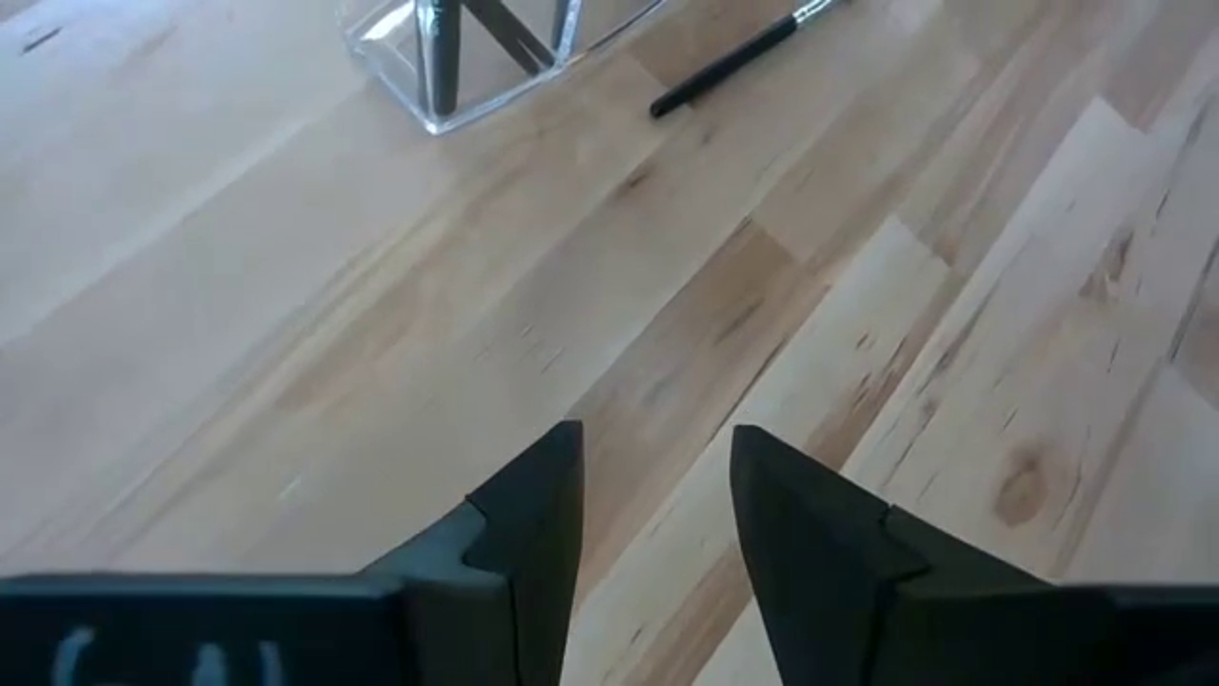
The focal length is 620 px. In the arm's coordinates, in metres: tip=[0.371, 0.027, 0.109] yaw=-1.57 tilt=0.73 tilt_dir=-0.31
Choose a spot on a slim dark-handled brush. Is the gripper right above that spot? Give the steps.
Slim dark-handled brush: pixel (692, 94)
Going straight down, the gripper lands at: (565, 505)
Offset right in the picture ~ 0.046 m
Offset up in the picture ~ 0.162 m
Picture right, in the arm's axes = (cos(yaw), sin(yaw)) = (cos(-1.57), sin(-1.57)) = (0.001, -1.000)
Picture up, in the arm's axes = (-sin(yaw), cos(yaw)) = (1.000, 0.001)
Move = offset right * picture right + offset up * picture up = 0.046 * (0.001, -1.000) + 0.162 * (1.000, 0.001) = (0.162, -0.046) m
Goal = tip + move = (0.371, 0.027) + (0.162, -0.046) = (0.533, -0.019) m
Length of the move = sqrt(0.162**2 + (-0.046)**2) = 0.168 m
Lined up (within 0.02 m)? 0.168 >= 0.02, so no
